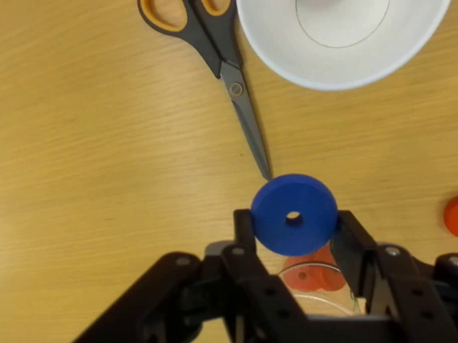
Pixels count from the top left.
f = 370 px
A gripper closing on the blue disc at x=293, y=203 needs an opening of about 3.5 cm.
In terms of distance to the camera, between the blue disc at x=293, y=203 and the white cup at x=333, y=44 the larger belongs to the white cup.
